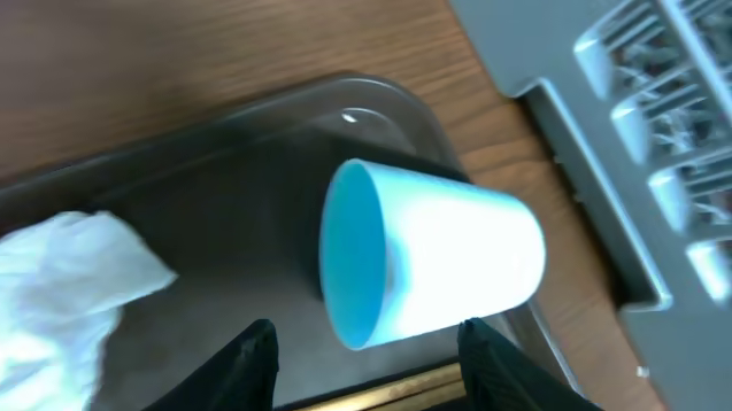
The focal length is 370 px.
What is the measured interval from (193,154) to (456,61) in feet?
0.570

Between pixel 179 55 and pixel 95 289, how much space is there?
0.124 metres

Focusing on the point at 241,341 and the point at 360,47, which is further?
the point at 360,47

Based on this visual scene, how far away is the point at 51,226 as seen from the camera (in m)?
0.146

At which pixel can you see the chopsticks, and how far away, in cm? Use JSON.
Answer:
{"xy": [400, 388], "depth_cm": 18.4}

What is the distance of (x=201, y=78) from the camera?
19.8 cm

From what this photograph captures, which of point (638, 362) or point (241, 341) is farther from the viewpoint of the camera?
point (638, 362)

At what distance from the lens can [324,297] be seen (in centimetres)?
17.7

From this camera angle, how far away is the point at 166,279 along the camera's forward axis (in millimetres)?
167

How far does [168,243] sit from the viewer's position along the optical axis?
174 millimetres

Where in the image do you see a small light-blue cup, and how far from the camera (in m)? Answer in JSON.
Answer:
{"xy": [430, 269], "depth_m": 0.131}

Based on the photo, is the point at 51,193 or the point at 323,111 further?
the point at 323,111

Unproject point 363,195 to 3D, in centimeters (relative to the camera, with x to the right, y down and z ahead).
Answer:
(-0.1, -0.4, 14.5)

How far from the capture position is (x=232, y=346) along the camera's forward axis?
0.077 metres

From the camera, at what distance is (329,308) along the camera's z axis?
17.1cm

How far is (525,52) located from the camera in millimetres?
223

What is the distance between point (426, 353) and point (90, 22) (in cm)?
24.2

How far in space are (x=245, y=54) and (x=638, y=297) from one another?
0.902 ft

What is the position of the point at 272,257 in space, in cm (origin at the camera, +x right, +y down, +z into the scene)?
(-4.6, 2.6, 18.5)
